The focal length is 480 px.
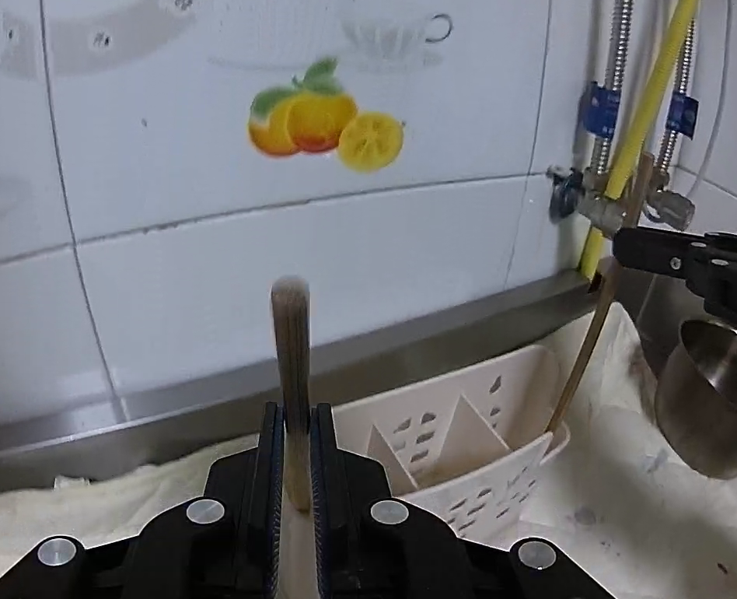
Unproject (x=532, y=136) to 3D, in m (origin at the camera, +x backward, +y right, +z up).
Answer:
(-0.349, 0.132, 0.126)

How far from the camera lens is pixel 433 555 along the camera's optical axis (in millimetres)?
67

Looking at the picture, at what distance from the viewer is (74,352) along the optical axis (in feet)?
0.79

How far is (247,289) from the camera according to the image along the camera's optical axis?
0.28 m

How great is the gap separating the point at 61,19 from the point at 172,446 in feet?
0.83

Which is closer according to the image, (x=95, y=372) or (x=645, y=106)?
(x=95, y=372)

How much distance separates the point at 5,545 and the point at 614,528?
46.6 cm

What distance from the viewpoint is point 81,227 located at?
211 mm

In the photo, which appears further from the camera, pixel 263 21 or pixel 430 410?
pixel 430 410

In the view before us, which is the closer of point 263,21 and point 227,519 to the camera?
point 227,519

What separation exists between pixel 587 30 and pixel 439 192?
0.20 metres

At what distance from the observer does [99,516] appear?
0.24m

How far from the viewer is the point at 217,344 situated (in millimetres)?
294

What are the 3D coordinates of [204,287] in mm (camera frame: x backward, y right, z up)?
(-269, -95, 7)

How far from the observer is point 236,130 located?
0.758 ft

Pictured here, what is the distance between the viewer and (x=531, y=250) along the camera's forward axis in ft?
1.38

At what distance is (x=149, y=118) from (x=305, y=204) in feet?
0.34

